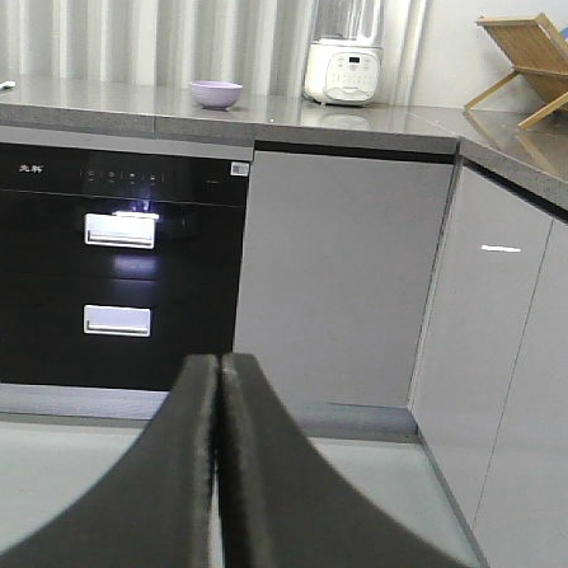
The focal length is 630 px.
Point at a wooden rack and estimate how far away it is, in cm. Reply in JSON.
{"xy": [536, 50], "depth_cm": 165.7}
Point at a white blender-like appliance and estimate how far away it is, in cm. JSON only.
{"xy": [342, 75], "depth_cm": 178.3}
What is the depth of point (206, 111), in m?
1.518
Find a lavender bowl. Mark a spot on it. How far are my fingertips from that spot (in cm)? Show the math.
Where the fingertips would meet: pixel (222, 400), depth ≈ 12.0 cm
Lavender bowl: pixel (212, 94), depth ≈ 151.3 cm
Ahead = object depth - fingertip depth = 151.3 - 12.0 = 139.3 cm
Right of the fingertips ≈ -2.3 cm
Down from the fingertips ≈ -38.9 cm
Distance = sqrt(ahead^2 + right^2 + down^2) = sqrt(139.3^2 + (-2.3)^2 + (-38.9)^2) = 144.6 cm
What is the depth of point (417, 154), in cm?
144.1
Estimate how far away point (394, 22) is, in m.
1.924
